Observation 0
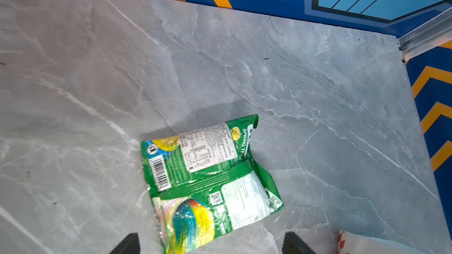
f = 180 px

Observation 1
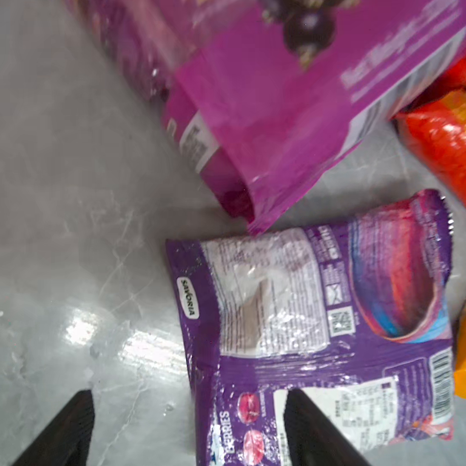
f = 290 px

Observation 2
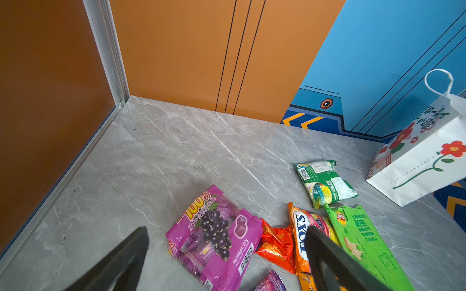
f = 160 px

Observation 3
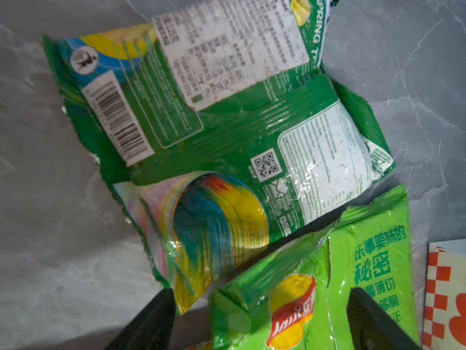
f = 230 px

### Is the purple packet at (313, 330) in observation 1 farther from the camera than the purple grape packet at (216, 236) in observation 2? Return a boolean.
False

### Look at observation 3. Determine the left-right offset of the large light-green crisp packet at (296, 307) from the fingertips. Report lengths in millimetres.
19 to the right

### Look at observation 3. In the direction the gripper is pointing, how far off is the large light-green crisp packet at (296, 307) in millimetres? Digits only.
14

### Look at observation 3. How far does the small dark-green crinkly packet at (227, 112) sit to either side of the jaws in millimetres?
15 to the left

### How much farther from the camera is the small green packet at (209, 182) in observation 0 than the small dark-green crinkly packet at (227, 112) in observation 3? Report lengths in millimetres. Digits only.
103

